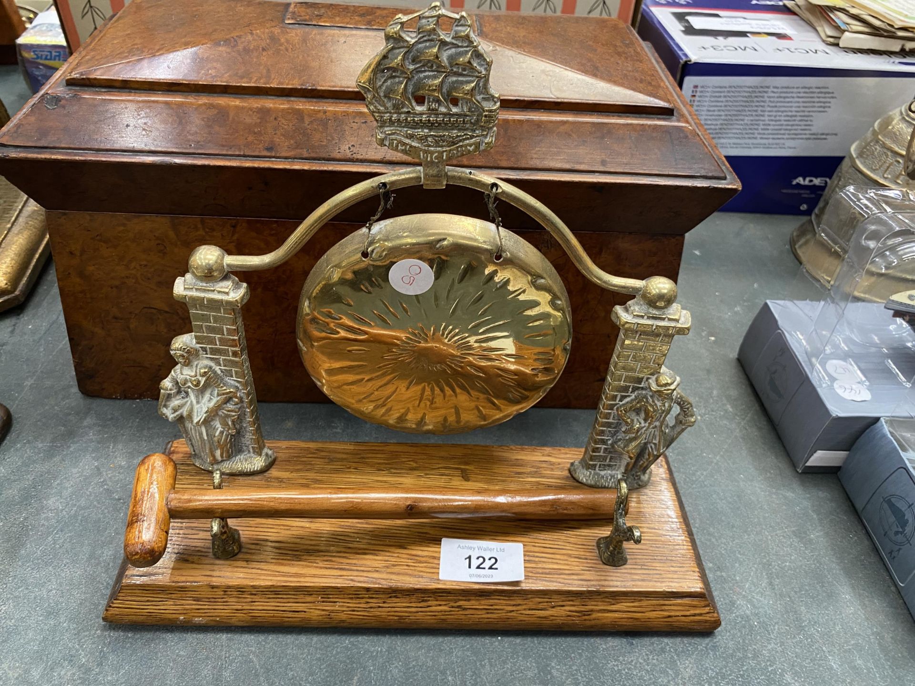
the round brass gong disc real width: 5.6 in
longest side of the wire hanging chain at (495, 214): 1.5 in
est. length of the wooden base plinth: 12.6 in
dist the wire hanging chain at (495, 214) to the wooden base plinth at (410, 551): 7.9 in
